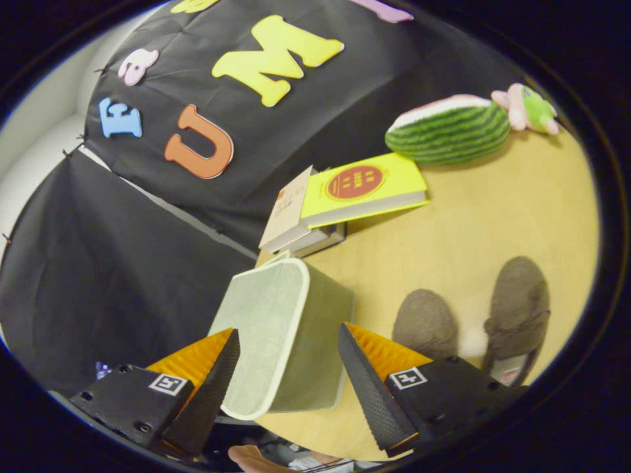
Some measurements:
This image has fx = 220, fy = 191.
Next: the spot at pixel 158,333 or the spot at pixel 443,135, which is closer to the camera? Answer: the spot at pixel 443,135
closer to camera: the spot at pixel 445,180 or the spot at pixel 102,220? Answer: the spot at pixel 445,180
what is distance of the spot at pixel 450,211 to the camera
Answer in centimeters. Answer: 34.1 cm
